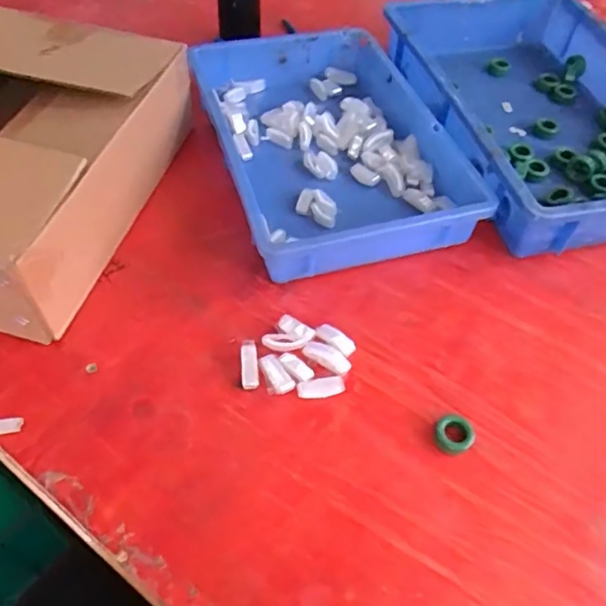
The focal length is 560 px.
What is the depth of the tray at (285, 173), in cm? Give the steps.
Edge pixels: (302, 33), (387, 260)
Physical size ~ 28.2 cm
Apparent size = sqrt((387 - 302)**2 + (260 - 33)**2) = 242 px
Depth = focal length * physical size / apparent size = 560 * 28.2 / 242 = 65.3 cm
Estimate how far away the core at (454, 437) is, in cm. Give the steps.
Edge pixels: (433, 434), (475, 434)
Physical size ~ 3.4 cm
Apparent size = 475 - 433 = 42 px
Depth = focal length * physical size / apparent size = 560 * 3.4 / 42 = 45.3 cm
